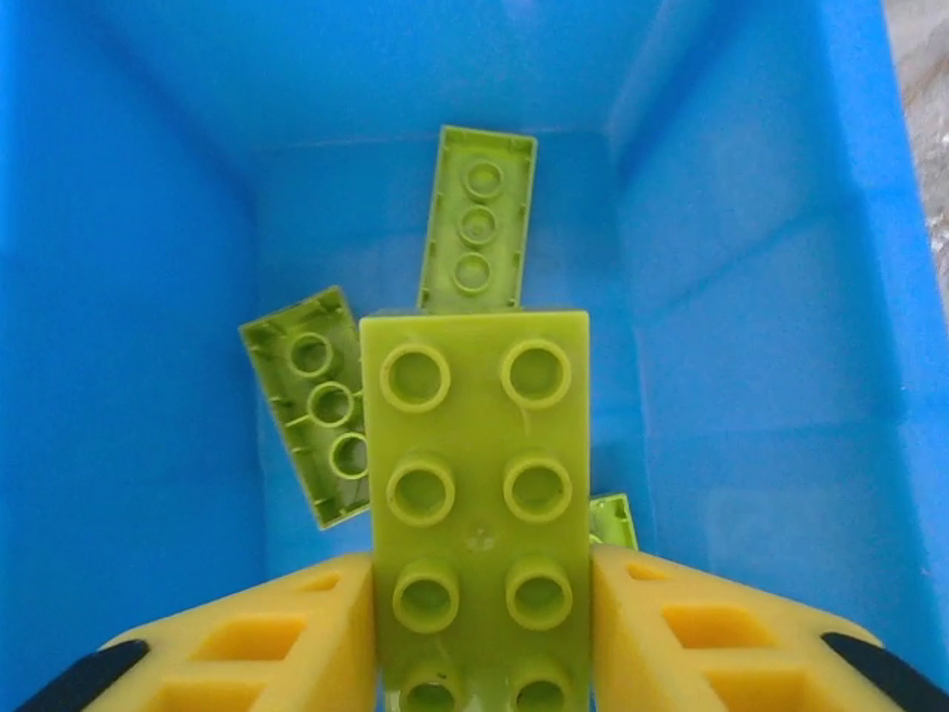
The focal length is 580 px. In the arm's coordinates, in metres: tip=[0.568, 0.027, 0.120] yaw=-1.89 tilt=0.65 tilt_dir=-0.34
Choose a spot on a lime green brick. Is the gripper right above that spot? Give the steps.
Lime green brick: pixel (476, 396)
Going straight down, the gripper lands at: (483, 575)
Gap right in the picture: about -0.001 m
Gap up in the picture: about 0.026 m
Picture right, in the arm's axes = (cos(yaw), sin(yaw)) = (cos(-1.89), sin(-1.89)) = (-0.314, -0.949)
Picture up, in the arm's axes = (-sin(yaw), cos(yaw)) = (0.949, -0.314)
Move = gap right * picture right + gap up * picture up = -0.001 * (-0.314, -0.949) + 0.026 * (0.949, -0.314) = (0.025, -0.007) m
New position = tip + move = (0.568, 0.027) + (0.025, -0.007) = (0.593, 0.020) m
Length of the move = sqrt(0.025^2 + (-0.007)^2) = 0.026 m
Lined up (within 0.02 m)? 0.026 >= 0.02, so no
